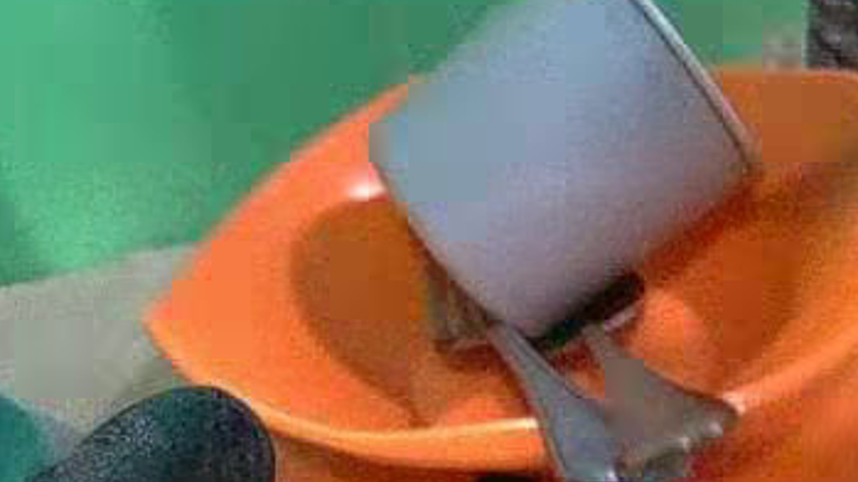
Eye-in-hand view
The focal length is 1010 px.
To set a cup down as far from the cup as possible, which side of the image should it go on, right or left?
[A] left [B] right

[A] left

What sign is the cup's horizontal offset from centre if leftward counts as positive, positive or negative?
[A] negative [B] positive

[A] negative

